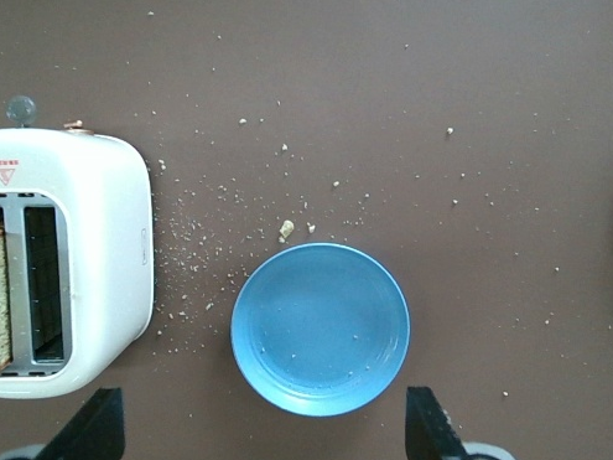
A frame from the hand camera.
### what depth is the blue plate @ [322, 329] at
a) 55.2 cm b) 103.2 cm
a)

### What distance is the spot at pixel [422, 189] from the camera at?
a) 78.9 cm b) 115.0 cm c) 54.2 cm
c)

### Distance from the spot at pixel [299, 200] to the spot at pixel [211, 454]?
a) 15.0 cm b) 7.0 cm c) 67.7 cm d) 31.8 cm
d)

### What's the range from the camera to the spot at pixel [499, 52]?
a) 79.4 cm b) 52.7 cm c) 119.5 cm d) 179.9 cm
b)

